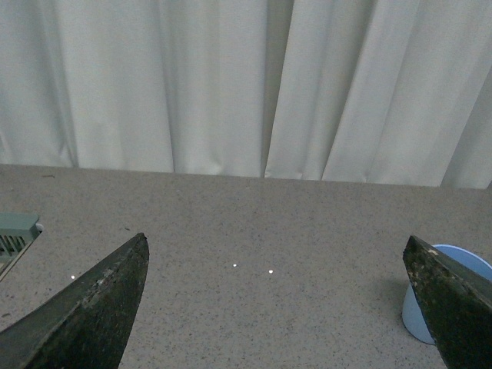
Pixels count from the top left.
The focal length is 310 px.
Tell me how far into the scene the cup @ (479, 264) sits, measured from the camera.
34.4 centimeters

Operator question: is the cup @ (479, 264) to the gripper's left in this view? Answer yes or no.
No

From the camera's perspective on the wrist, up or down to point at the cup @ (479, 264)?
Down

